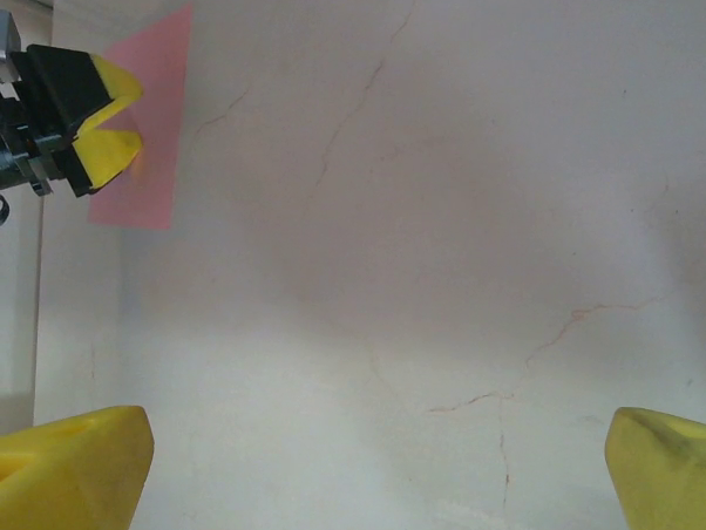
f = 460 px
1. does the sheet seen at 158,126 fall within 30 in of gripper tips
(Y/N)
Y
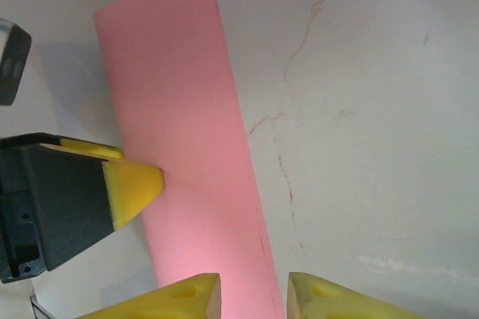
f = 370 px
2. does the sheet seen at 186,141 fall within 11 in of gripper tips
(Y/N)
Y
